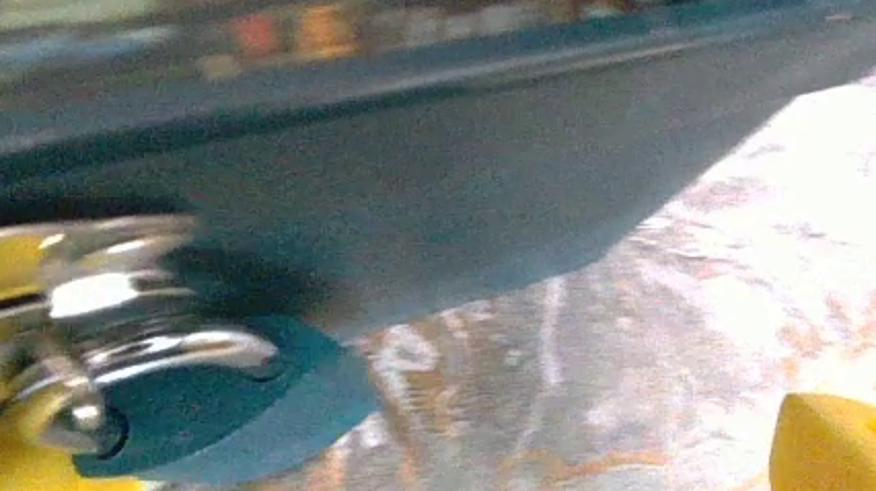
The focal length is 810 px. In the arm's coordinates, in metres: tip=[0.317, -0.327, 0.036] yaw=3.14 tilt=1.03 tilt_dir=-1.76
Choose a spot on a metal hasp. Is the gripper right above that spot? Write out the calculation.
Metal hasp: at (66, 325)
Spot straight below the gripper: (419, 464)
Error right in the image ≈ -0.039 m
Error up in the image ≈ 0.001 m
Image right, in the arm's axes = (cos(yaw), sin(yaw)) = (cos(3.14), sin(3.14)) = (-1.000, 0.002)
Image up, in the arm's axes = (-sin(yaw), cos(yaw)) = (-0.002, -1.000)
Move = error right × image right + error up × image up = -0.039 × (-1.000, 0.002) + 0.001 × (-0.002, -1.000) = (0.039, -0.001) m
Target = tip + move = (0.317, -0.327) + (0.039, -0.001) = (0.356, -0.328) m
Distance to move = √(0.039² + (-0.001)²) = 0.039 m
Lined up (within 0.02 m)? 0.039 ≥ 0.02, so no
